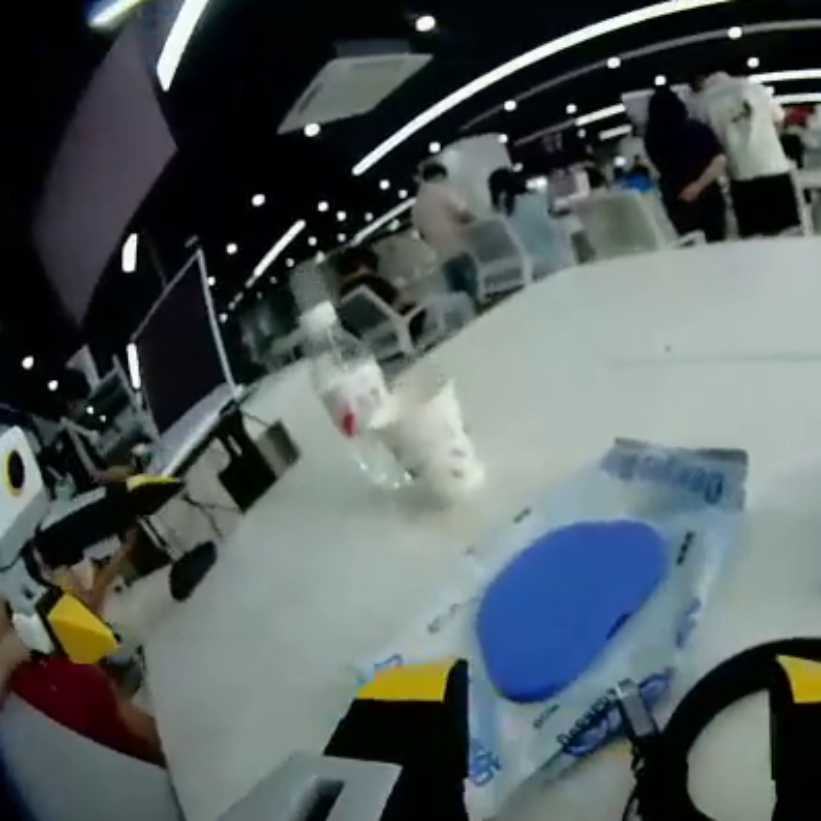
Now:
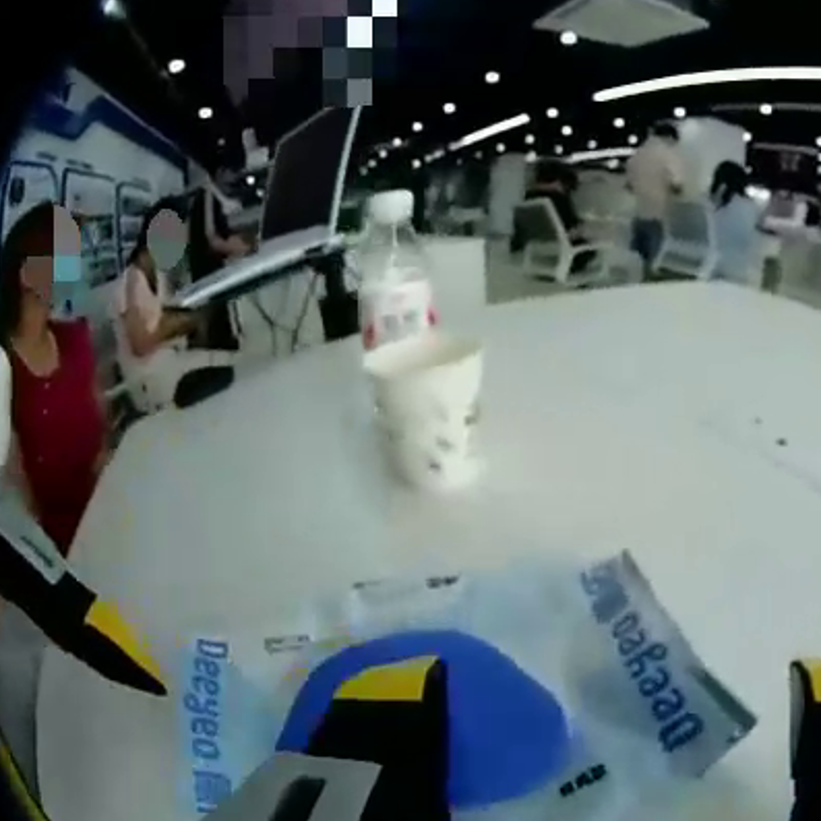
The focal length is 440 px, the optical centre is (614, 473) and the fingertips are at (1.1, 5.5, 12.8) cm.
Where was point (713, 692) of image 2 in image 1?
[714, 456]
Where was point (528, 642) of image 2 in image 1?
[599, 509]
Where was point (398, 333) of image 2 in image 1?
[370, 407]
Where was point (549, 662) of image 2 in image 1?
[619, 511]
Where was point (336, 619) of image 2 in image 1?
[467, 579]
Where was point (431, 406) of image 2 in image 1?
[439, 427]
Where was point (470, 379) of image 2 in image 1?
[456, 400]
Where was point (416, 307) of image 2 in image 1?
[375, 381]
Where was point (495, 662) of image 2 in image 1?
[589, 527]
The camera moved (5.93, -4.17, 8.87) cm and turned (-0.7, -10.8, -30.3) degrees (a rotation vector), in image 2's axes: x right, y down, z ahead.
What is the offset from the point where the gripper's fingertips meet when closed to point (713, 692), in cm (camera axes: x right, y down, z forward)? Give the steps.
Match in image 1: (714, 456)
Lens distortion: too large to triangulate
Depth by eye ~ 12.3 cm
Right of the camera ~ 3.1 cm
Down from the camera ~ 6.9 cm
From the fingertips = (right, down, depth) - fingertips = (3.1, 6.9, 12.3) - (1.1, 5.5, 12.8) = (2.0, 1.4, -0.5) cm
Would closing now pinch that exact spot? maybe
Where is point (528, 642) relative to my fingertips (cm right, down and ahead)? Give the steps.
Match in image 1: (599, 509)
Lens distortion: small
With the camera's turn undone = (599, 509) rotated by (0.7, 10.8, 30.3) degrees = (664, 513)
Disparity in x = 664 - 528 = 136 px
Pixels from centre = 664 - 614 = 50 px
Depth = (focal length * move right - pixels from centre * move ahead) / disparity = (440 * 5.93 - 50 * 8.87) / 136 = (2609.2 - 443.5) / 136 = 2165.7 / 136 = 15.9 cm
Right of the camera ~ -3.4 cm
Down from the camera ~ 6.6 cm
From the fingertips = (right, down, depth) - fingertips = (-3.4, 6.6, 15.9) - (1.1, 5.5, 12.8) = (-4.5, 1.1, 3.1) cm
Would closing now pinch that exact spot? no
